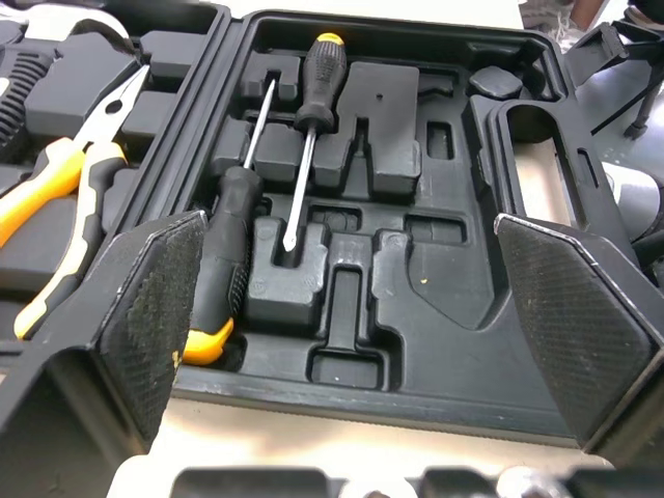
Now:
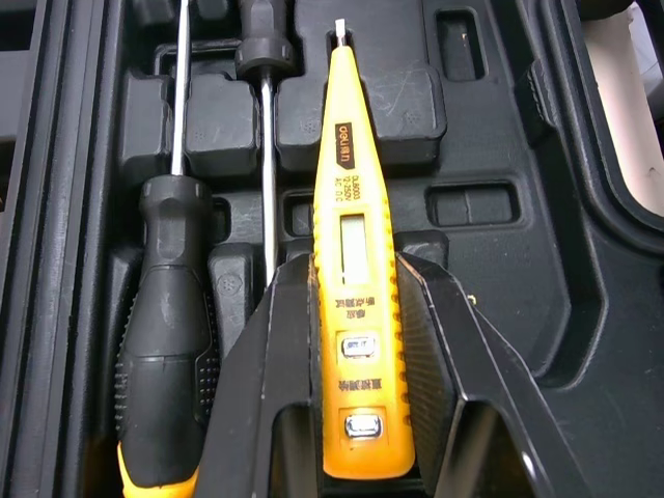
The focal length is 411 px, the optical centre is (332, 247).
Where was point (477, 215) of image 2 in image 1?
[438, 237]
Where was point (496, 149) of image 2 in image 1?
[454, 199]
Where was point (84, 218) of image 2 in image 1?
[183, 180]
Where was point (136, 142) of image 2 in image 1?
[224, 151]
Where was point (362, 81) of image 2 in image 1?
[372, 142]
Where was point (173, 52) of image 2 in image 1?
[255, 115]
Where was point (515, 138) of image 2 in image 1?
[467, 194]
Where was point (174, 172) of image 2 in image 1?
[245, 167]
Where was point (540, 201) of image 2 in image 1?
[480, 232]
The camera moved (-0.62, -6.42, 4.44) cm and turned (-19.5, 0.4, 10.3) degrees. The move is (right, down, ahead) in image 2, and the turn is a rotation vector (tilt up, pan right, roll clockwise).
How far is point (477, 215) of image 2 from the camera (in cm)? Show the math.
Match in image 1: (438, 237)
Lens distortion: small
Corrected for the turn = (438, 237) rotated by (19.5, -0.4, -10.3) degrees = (426, 70)
Parallax in y = 70 - 215 = -145 px
Pixels from centre = 70 - 247 = -177 px
Depth = (focal length * move down - pixels from centre * move ahead) / parallax = (411 * (-6.42) - (-177) * 4.44) / (-145) = (-2638.62 - (-785.88)) / (-145) = -1852.74 / (-145) = 12.8 cm
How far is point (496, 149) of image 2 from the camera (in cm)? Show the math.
Match in image 1: (454, 199)
Lens distortion: small
Corrected for the turn = (454, 199) rotated by (19.5, -0.4, -10.3) degrees = (440, 22)
Parallax in y = 22 - 149 = -127 px
Pixels from centre = 22 - 247 = -225 px
Depth = (focal length * move down - pixels from centre * move ahead) / parallax = (411 * (-6.42) - (-225) * 4.44) / (-127) = (-2638.62 - (-999)) / (-127) = -1639.62 / (-127) = 12.9 cm
